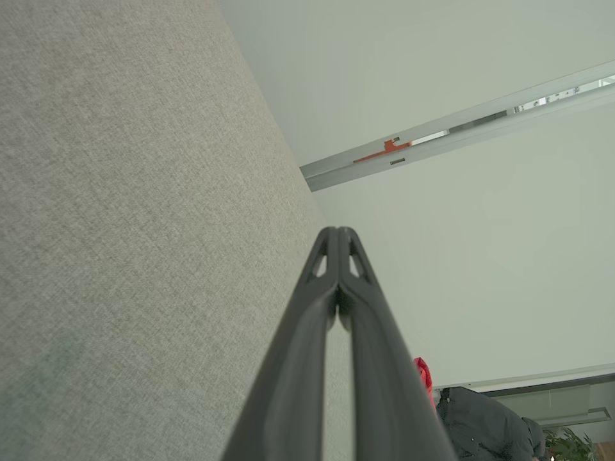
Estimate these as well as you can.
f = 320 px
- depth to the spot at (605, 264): 75.4 cm
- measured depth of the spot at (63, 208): 14.9 cm
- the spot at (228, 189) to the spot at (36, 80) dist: 13.5 cm
